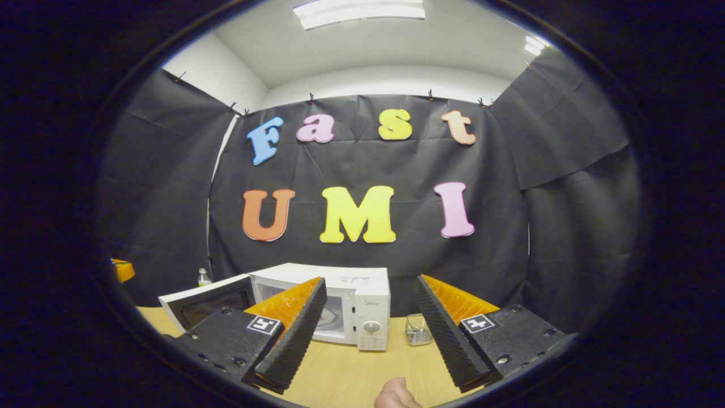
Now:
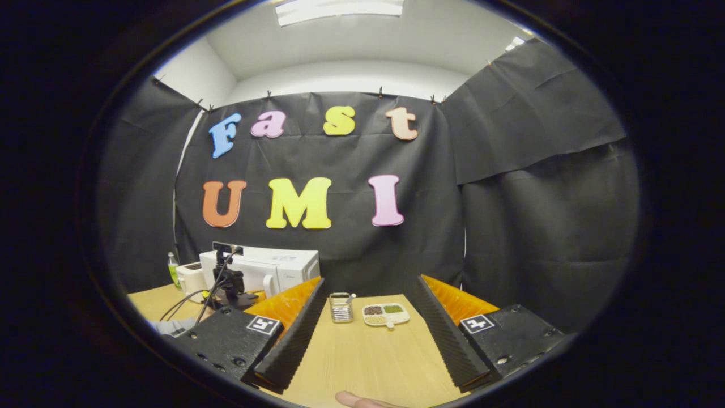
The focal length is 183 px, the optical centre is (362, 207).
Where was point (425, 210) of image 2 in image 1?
[491, 218]
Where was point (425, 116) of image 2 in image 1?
[479, 120]
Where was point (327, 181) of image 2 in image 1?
[389, 190]
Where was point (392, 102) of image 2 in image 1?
[445, 106]
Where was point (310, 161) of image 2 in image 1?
[367, 168]
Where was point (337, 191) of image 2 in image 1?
[401, 200]
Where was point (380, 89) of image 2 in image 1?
[430, 92]
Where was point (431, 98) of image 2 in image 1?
[480, 102]
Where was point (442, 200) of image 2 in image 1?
[507, 207]
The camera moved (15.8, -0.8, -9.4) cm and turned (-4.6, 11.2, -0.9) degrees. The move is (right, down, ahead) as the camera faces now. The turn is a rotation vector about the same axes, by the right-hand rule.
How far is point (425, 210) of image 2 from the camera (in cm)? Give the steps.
Same point in image 1: (491, 218)
Lens distortion: too large to triangulate
Estimated depth ~ 97.8 cm
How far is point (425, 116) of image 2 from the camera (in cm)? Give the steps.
Same point in image 1: (479, 120)
Lens distortion: too large to triangulate
Estimated depth ~ 106.9 cm
